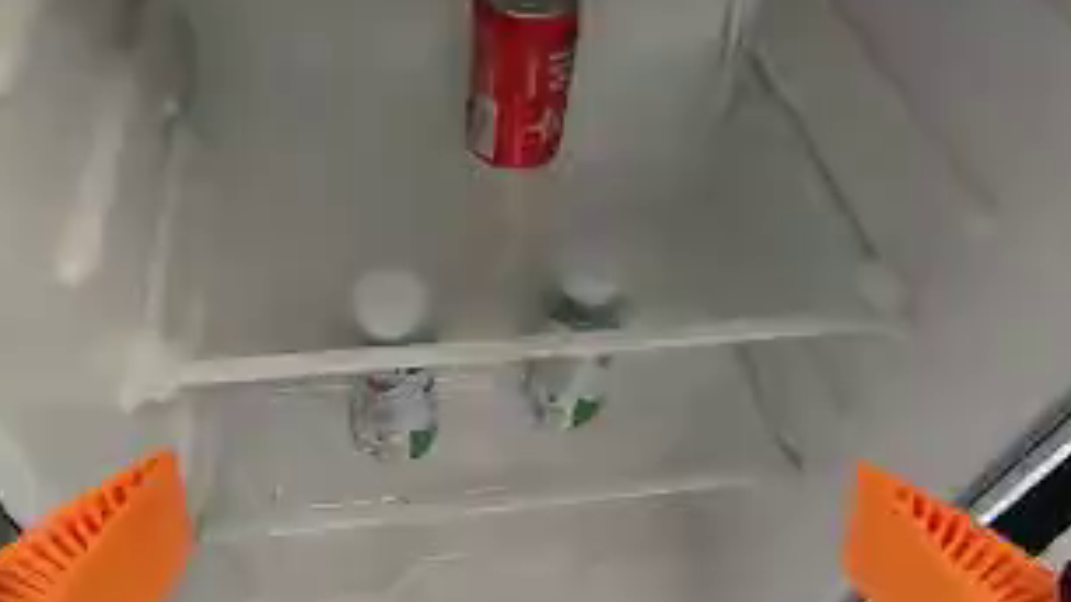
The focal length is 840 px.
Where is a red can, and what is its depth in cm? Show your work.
Position in the image: (519, 8)
Endpoints: (473, 64), (571, 70)
Size in the image = √((571 − 473)² + (70 − 64)²) = 98 px
True size ≈ 5.3 cm
Distance = focal length × true size / size in the image = 840 × 5.3 / 98 = 45.4 cm
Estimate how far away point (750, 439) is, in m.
0.60
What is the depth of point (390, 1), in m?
0.55
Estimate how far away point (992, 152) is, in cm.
38.0
